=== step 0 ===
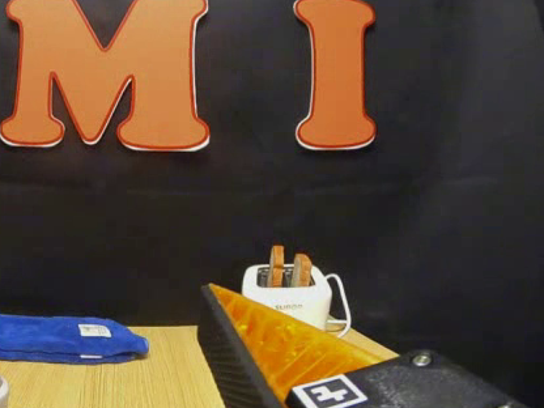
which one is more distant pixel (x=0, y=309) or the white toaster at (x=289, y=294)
pixel (x=0, y=309)
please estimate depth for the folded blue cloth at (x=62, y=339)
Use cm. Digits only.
57.3
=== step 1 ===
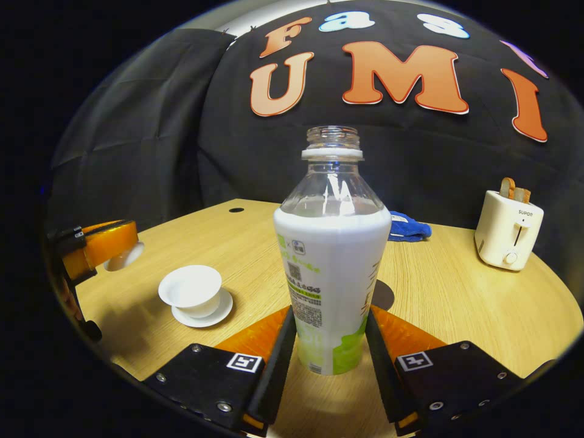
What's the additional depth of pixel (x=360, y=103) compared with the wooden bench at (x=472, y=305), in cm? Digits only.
26.0
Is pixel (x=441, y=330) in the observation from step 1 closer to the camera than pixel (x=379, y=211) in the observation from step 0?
Yes
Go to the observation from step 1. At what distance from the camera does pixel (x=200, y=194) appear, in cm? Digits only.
90.6
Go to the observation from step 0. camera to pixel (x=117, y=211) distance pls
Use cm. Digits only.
63.7
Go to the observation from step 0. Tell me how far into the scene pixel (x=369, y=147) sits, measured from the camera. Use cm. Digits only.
71.4
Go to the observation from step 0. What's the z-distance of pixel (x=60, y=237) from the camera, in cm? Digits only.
62.4
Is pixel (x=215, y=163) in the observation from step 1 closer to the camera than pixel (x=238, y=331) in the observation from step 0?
No
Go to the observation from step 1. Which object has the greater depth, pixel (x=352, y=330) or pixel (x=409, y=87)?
pixel (x=409, y=87)
